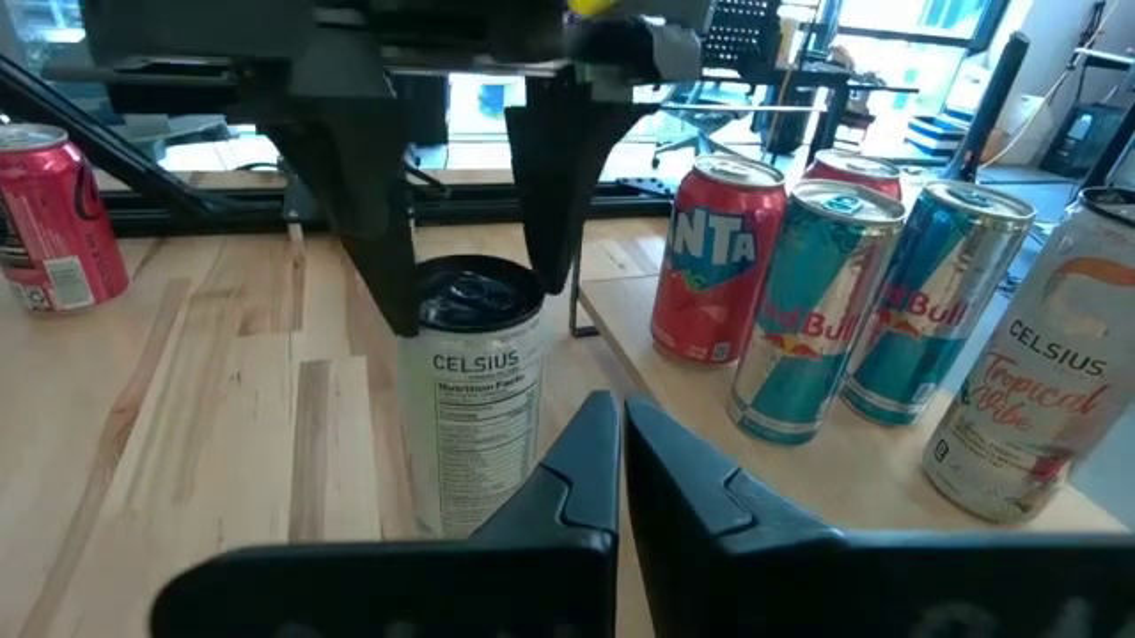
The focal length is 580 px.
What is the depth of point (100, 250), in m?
0.41
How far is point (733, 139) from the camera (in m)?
3.64
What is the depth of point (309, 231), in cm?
57.3
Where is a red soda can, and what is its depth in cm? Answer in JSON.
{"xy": [61, 257], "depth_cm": 39.2}
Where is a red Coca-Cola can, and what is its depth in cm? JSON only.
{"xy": [845, 167], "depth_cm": 36.3}
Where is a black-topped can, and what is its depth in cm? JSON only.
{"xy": [470, 362], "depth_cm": 18.9}
